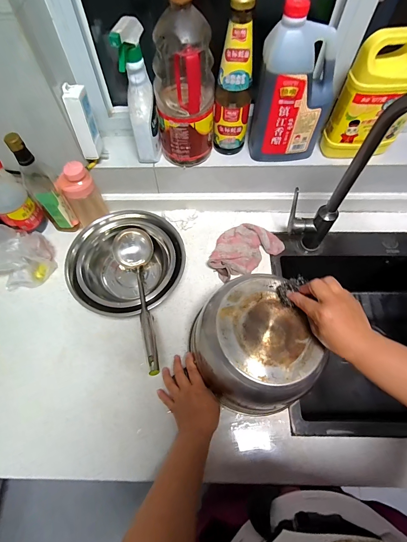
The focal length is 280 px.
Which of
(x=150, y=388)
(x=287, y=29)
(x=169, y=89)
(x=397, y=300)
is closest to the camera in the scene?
(x=287, y=29)

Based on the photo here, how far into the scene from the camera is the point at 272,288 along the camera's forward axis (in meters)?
0.485

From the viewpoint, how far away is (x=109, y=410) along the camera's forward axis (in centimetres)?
54.5

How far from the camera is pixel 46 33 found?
49.4cm

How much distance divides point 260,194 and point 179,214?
0.693 feet

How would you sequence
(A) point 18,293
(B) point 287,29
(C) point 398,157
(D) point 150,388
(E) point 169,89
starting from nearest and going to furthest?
(B) point 287,29 < (E) point 169,89 < (D) point 150,388 < (A) point 18,293 < (C) point 398,157

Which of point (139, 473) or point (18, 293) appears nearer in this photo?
point (139, 473)

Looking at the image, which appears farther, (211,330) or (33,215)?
(33,215)

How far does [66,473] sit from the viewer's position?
49.3cm

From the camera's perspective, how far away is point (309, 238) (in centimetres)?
68.8

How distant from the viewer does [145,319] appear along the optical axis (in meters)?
0.517

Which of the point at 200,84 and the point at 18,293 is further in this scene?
the point at 18,293

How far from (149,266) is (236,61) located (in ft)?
1.440

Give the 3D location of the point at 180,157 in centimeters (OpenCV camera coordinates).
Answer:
(-4.9, -24.5, 61.0)

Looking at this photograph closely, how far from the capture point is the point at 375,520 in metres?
0.365

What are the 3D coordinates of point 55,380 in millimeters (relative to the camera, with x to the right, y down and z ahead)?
(-303, 224, 571)

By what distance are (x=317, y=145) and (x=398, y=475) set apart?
0.661 meters

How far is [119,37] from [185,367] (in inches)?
22.26

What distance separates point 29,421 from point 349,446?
0.600 metres

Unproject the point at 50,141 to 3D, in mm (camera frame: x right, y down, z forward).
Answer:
(-321, -273, 586)

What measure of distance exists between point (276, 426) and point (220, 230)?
448 millimetres

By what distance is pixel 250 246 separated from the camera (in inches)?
26.49

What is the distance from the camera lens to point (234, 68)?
0.501 meters
